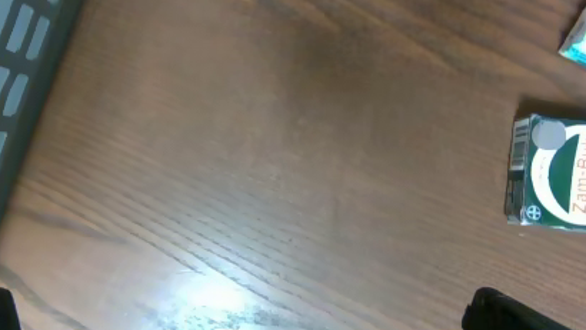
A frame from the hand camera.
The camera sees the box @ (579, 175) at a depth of 28 centimeters.
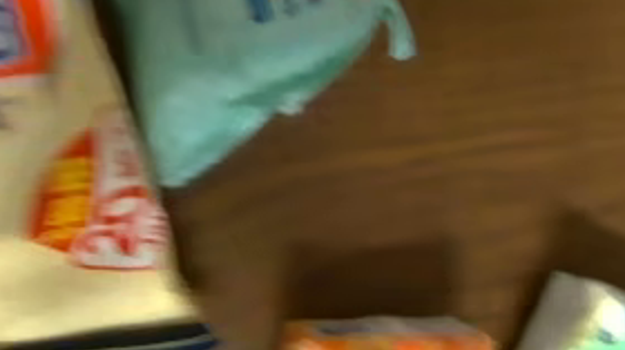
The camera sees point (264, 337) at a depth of 20 centimeters.
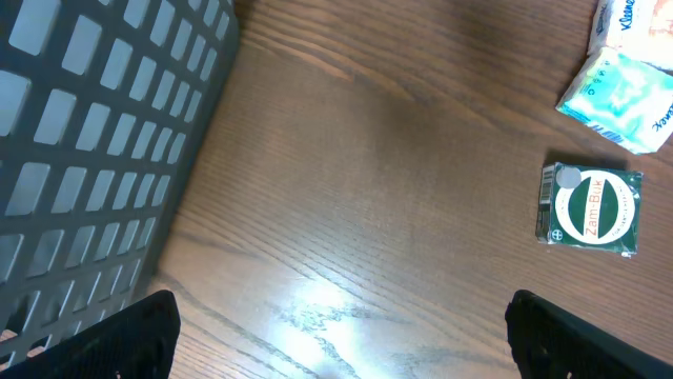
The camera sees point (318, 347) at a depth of 30 centimeters.
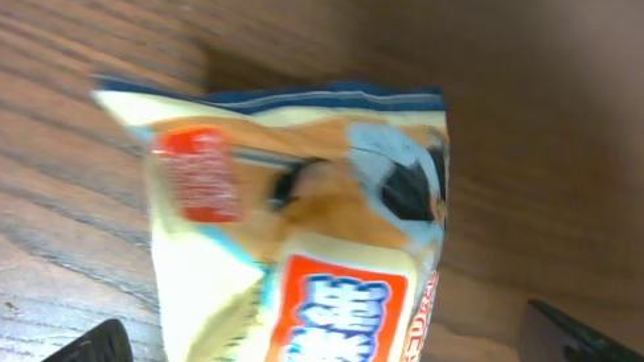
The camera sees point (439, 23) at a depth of 20 centimeters.
